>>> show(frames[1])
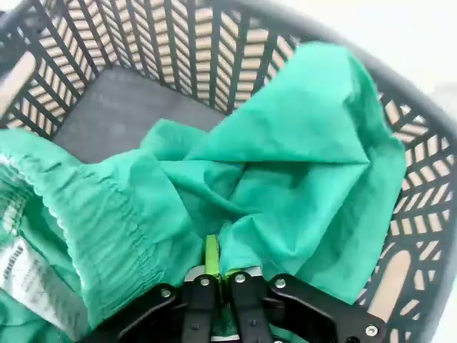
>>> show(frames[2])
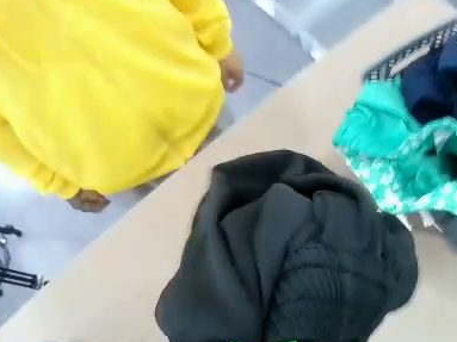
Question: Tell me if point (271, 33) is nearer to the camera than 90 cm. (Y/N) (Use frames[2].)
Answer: N

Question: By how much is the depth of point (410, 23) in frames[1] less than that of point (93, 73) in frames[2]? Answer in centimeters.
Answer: 31.0 cm

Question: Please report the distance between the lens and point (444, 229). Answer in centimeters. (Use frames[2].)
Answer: 59.7 cm

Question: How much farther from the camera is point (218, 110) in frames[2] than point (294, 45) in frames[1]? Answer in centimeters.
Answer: 77.0 cm

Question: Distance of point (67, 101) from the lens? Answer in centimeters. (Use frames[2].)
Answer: 63.9 cm

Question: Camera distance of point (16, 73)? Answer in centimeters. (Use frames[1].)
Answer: 20.7 cm

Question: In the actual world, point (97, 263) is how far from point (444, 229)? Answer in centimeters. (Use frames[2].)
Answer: 57.9 cm

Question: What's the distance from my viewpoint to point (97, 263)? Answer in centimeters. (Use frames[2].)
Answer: 72.1 cm

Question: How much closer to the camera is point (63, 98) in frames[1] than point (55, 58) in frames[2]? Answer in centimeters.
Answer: 38.1 cm

